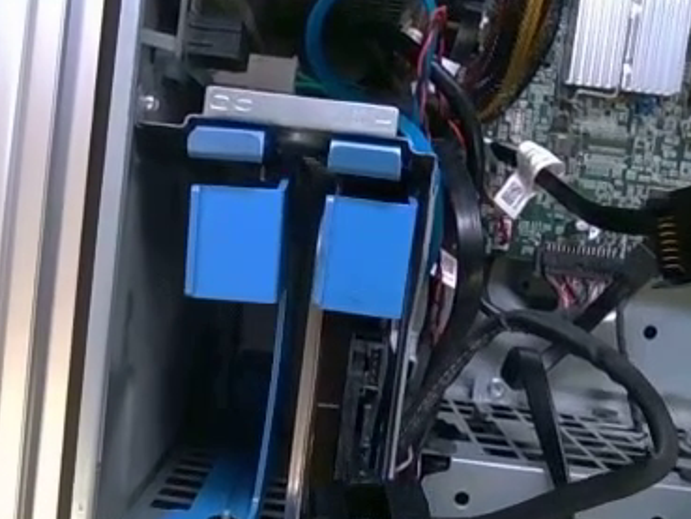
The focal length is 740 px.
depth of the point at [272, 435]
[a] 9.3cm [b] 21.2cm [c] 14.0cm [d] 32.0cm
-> [b]
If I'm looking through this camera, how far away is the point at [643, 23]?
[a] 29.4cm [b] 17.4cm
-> [a]
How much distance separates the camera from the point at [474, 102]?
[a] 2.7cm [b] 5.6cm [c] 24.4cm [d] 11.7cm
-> [c]
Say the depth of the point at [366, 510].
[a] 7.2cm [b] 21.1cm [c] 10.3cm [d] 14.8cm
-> [d]
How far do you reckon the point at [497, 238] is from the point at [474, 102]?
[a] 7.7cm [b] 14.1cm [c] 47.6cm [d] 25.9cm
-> [a]
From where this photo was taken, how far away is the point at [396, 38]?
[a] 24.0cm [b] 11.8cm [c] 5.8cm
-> [a]
